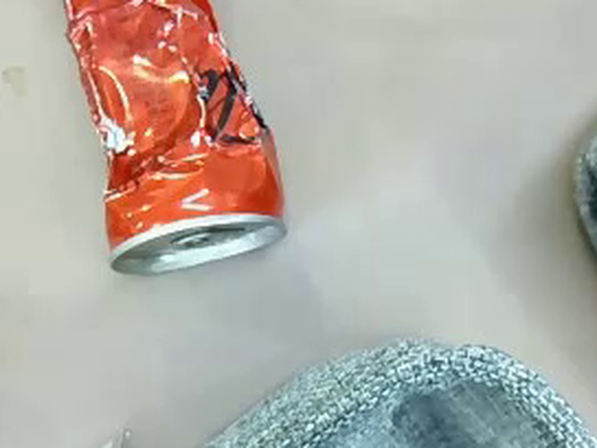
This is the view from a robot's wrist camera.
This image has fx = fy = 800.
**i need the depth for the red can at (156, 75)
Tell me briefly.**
Its depth is about 222 millimetres.

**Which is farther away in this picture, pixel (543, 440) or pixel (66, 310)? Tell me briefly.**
It's pixel (66, 310).

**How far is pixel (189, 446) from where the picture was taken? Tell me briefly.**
It's roughly 240 millimetres from the lens.

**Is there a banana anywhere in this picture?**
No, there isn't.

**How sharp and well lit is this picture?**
It is brightly lit but somewhat soft, with fine details looking a bit smeared.

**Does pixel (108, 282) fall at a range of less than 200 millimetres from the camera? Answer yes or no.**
no

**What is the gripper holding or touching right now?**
No gripper fingers can be seen, and nothing in view appears to be held.

